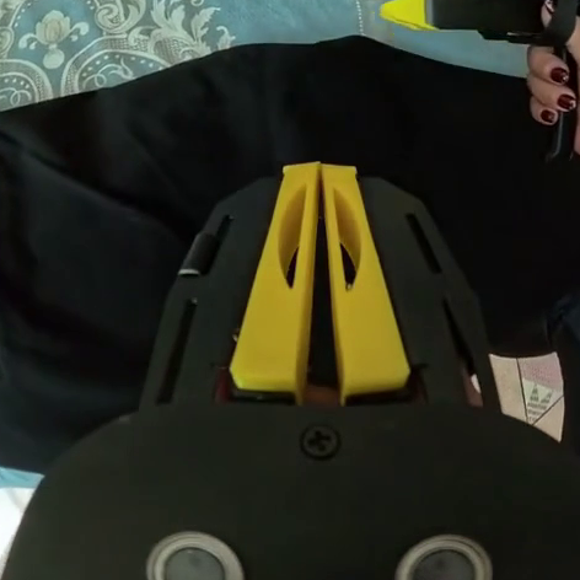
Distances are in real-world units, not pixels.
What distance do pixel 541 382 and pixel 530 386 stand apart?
0.08 metres

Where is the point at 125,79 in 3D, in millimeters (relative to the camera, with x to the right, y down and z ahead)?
(-169, -193, 275)

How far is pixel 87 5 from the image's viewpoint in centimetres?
25.3

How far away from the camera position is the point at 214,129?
278 millimetres

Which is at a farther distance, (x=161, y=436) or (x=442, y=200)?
(x=442, y=200)

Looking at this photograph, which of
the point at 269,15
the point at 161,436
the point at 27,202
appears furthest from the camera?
the point at 269,15

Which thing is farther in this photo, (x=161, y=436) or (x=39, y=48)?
(x=39, y=48)

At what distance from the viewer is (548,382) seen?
1.36 meters

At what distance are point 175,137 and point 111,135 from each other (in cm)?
5.7

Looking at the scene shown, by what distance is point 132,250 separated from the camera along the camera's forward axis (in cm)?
26.4

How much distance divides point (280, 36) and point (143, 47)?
0.496 feet

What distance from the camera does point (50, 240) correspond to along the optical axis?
0.24m

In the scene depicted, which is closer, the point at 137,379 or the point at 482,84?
the point at 137,379

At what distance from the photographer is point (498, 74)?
13.70 inches

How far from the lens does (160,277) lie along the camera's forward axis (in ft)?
0.89

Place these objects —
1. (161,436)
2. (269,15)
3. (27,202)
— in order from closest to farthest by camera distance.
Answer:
(161,436) → (27,202) → (269,15)

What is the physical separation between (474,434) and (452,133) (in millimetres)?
374

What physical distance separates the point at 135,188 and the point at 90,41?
7.24 inches

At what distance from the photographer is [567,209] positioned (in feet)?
1.22

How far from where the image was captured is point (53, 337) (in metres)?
0.24

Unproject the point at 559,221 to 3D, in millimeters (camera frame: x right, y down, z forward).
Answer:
(361, -67, 373)

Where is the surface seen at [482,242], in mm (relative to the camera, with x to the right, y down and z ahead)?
(214, -43, 349)

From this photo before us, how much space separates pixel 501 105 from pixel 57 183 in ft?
1.65
